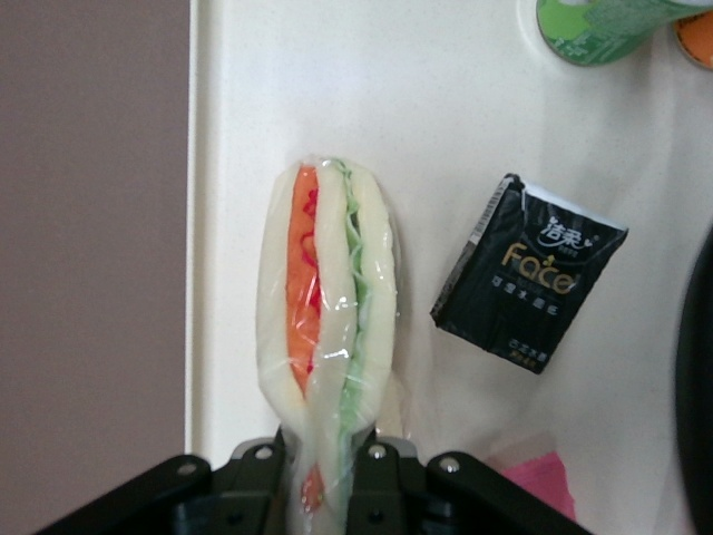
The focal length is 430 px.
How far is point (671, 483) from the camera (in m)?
0.220
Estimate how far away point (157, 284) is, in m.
0.213
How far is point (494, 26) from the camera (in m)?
0.185
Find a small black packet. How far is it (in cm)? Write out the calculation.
Position in the image: (536, 253)
Endpoints: (486, 350), (567, 201)
Span in the image = √((567 − 486)² + (350 − 201)²) = 170 px
True span ≈ 7.0 cm
Distance = focal length × true span ÷ span in the image = 430 × 7.0 ÷ 170 = 17.7 cm
